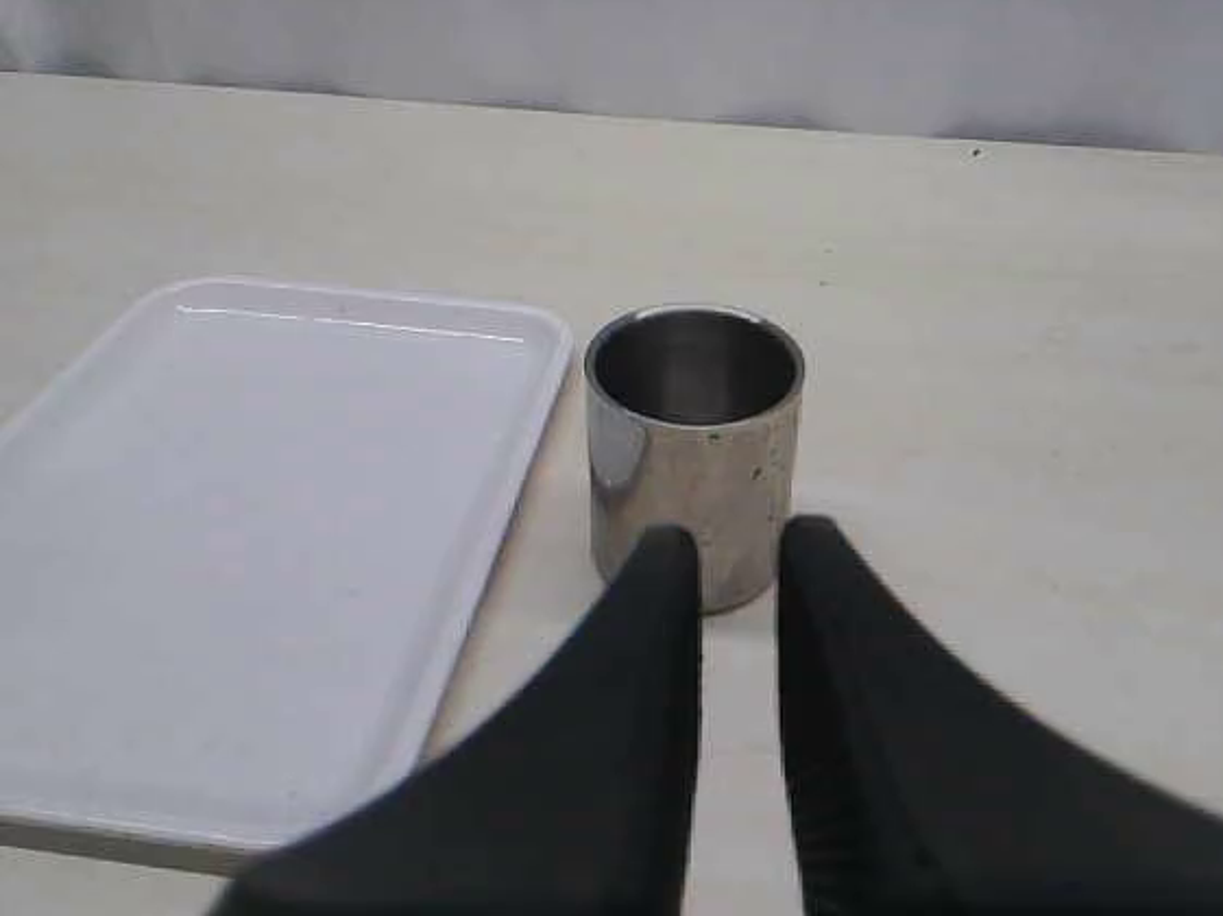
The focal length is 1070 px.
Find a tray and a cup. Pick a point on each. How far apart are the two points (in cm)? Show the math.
Tray: pixel (240, 524), depth ≈ 37.5 cm
Cup: pixel (694, 441), depth ≈ 32.0 cm
Gap in the image plane ≈ 16.0 cm
Depth gap = 37.5 - 32.0 = 5.5 cm
Straight-line distance = sqrt(gap in the image plane^2 + depth gap^2) = sqrt(16.0^2 + 5.5^2) = 16.9 cm
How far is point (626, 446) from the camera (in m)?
0.32
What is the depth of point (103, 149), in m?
0.60
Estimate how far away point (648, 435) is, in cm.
31.9
